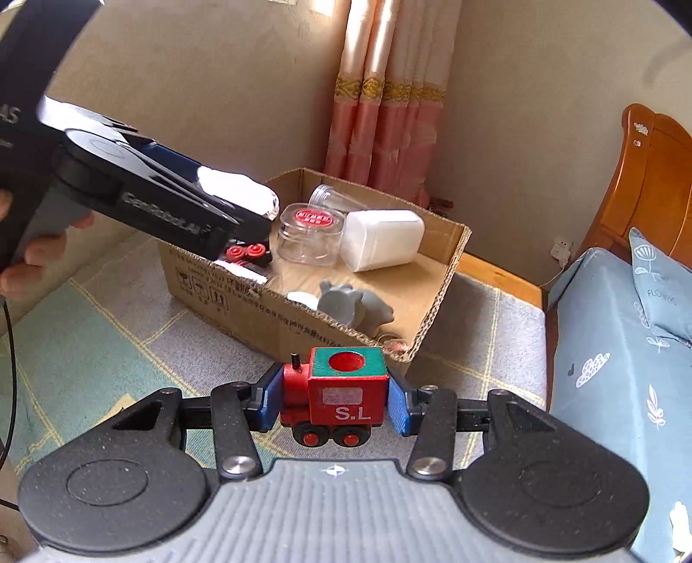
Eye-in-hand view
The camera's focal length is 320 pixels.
Query: How far would I have to move to get from the toy train near (340, 394) to the spot at pixel (245, 185) in a straight line in m?
Result: 0.155 m.
Query: So how far away from us is the toy train near (340, 394) in this picture in m?
Result: 0.115 m.
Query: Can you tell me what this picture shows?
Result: A gripper holds a small red and green toy train in front of an open cardboard box of assorted items on a checked cloth, with a bed on the right and another gripper reaching in from the left.
Query: how much deeper in the frame is the spot at pixel (499, 146) than the cardboard box near (277, 316)
Use m.
Result: 0.840 m.
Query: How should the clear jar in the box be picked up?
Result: Grip it gently around its sides so it doesn't get squeezed or slip.
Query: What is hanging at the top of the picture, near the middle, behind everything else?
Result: It is a pink curtain with a gold patterned band.
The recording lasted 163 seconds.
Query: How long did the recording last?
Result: It lasted 163 seconds.
